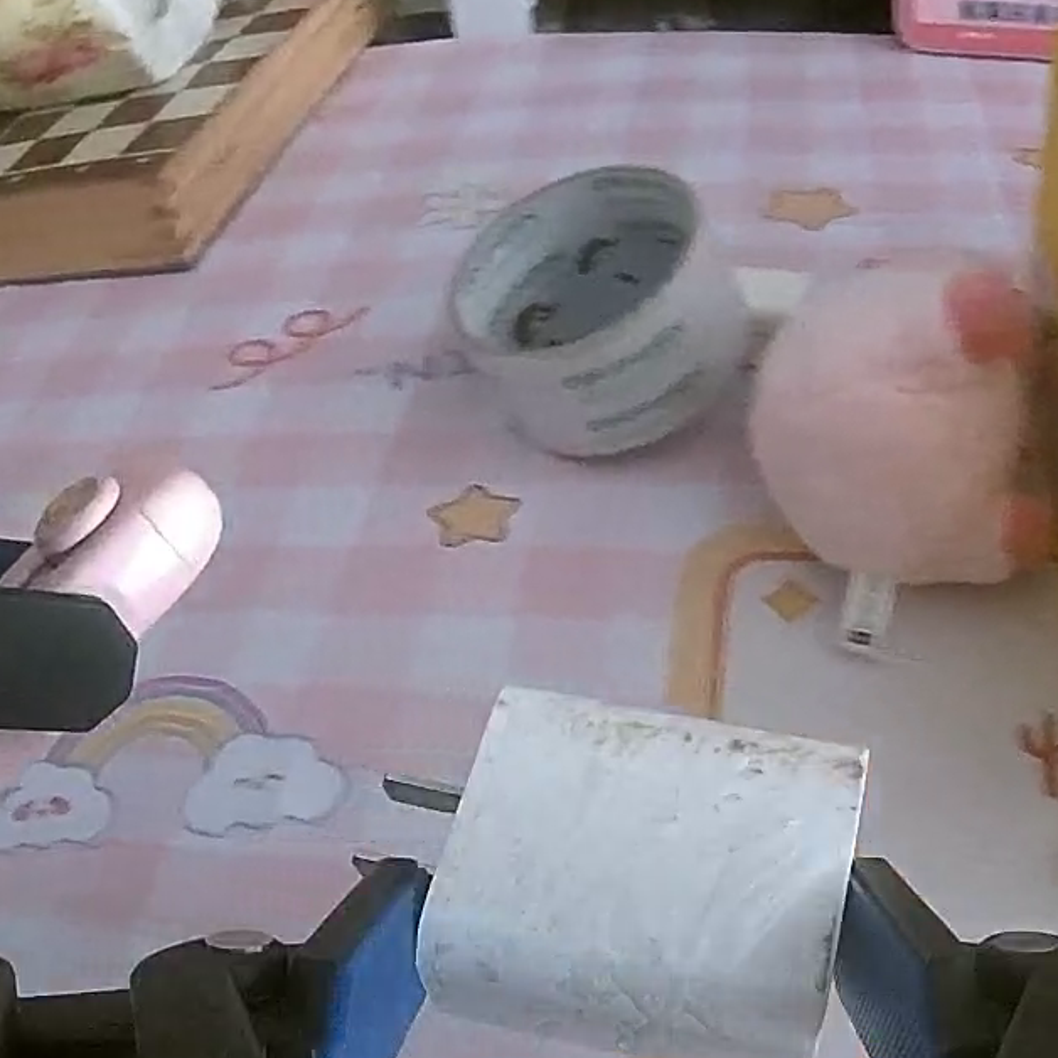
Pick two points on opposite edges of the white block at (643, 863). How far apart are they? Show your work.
Real size: about 4.2 cm
Edges: (607, 1050), (673, 711)
Apparent size = sqrt((673 - 607)^2 + (1050 - 711)^2) = 345 px
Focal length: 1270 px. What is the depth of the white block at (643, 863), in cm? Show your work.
Depth = focal length * real size / apparent size = 1270 * 4.2 / 345 = 15.5 cm
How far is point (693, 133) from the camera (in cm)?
53.0
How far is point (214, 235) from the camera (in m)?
0.508
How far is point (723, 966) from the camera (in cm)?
13.6
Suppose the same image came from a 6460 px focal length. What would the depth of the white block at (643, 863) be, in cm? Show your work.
Depth = focal length * real size / apparent size = 6460 * 4.2 / 345 = 78.6 cm
